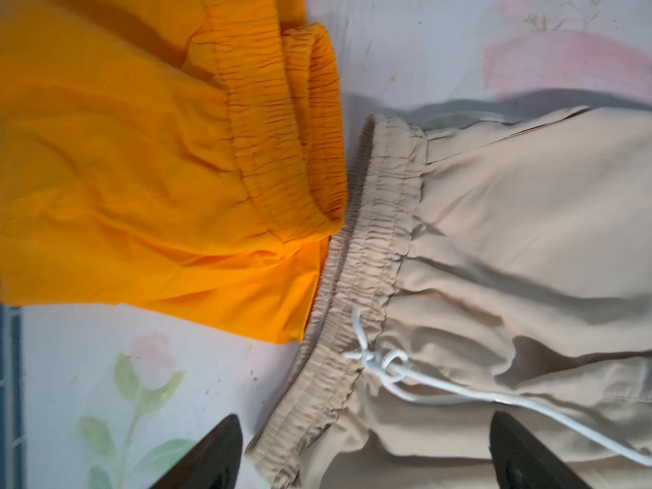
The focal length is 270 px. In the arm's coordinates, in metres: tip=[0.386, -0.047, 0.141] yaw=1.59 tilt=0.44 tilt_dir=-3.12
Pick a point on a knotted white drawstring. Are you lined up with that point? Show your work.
Knotted white drawstring: at (379, 363)
Spot straight below the gripper: (362, 334)
Offset right in the picture ≈ 0.013 m
Offset up in the picture ≈ -0.020 m
Picture right, in the arm's axes = (cos(yaw), sin(yaw)) = (cos(1.59), sin(1.59)) = (-0.019, 1.000)
Picture up, in the arm's axes = (-sin(yaw), cos(yaw)) = (-1.000, -0.019)
Move = offset right × picture right + offset up × picture up = 0.013 × (-0.019, 1.000) + (-0.020) × (-1.000, -0.019) = (0.020, 0.013) m
Goal = tip + move = (0.386, -0.047) + (0.020, 0.013) = (0.406, -0.034) m
Length of the move = √(0.020² + 0.013²) = 0.024 m
Lined up (within 0.02 m)? 0.024 ≥ 0.02, so no
